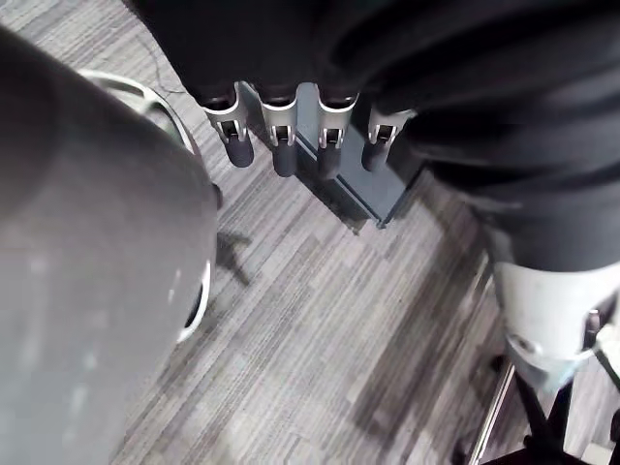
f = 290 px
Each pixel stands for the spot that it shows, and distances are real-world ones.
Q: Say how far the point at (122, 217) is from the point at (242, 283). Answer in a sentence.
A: The estimated distance from the point at (242, 283) to the point at (122, 217) is 538 mm.
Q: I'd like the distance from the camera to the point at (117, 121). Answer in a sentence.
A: In camera coordinates, the point at (117, 121) has a depth of 83 mm.
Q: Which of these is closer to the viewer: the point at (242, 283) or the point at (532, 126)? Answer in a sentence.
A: Depth-wise, of the point at (242, 283) and the point at (532, 126), the nearer is the point at (532, 126).
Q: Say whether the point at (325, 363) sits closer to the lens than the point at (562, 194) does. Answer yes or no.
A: no
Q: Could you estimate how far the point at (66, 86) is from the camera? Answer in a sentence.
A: Relative to the camera, the point at (66, 86) sits at a depth of 70 mm.
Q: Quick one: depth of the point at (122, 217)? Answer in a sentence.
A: Looking through the camera, the point at (122, 217) is about 77 mm away.
